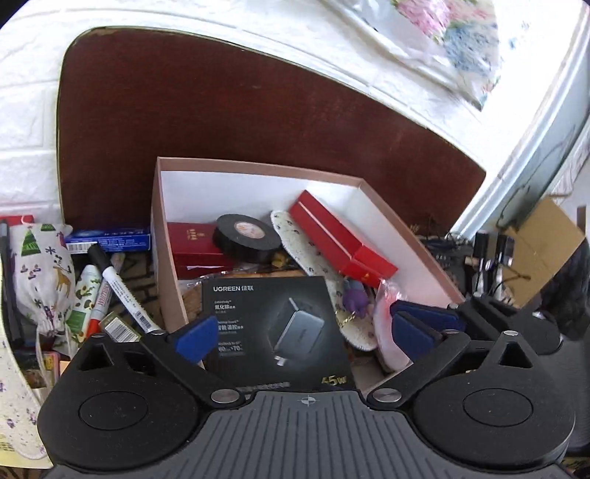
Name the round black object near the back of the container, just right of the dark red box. roll of black tape
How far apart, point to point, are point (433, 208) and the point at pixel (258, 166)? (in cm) 47
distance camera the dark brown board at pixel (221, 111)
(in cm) 26
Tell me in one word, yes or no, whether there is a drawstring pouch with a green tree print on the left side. Yes
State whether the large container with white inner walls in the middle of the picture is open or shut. open
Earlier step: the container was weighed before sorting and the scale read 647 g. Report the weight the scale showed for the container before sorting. 647 g
